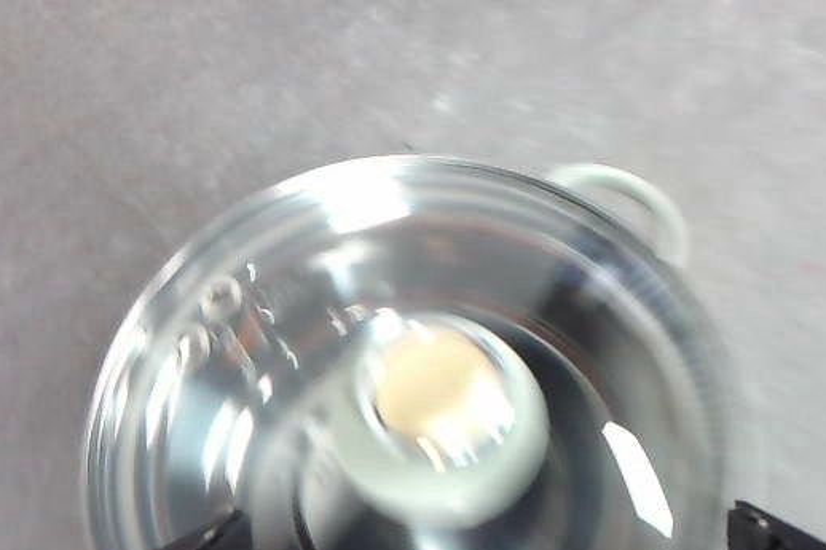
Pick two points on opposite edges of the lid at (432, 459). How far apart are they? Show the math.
Actual span ≈ 24.0 cm
Endpoints: (87, 457), (726, 461)
Apparent span = √((726 − 87)² + (461 − 457)²) = 639 px
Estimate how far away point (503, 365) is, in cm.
22.8
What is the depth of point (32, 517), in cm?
38.2
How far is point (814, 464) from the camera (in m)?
0.421
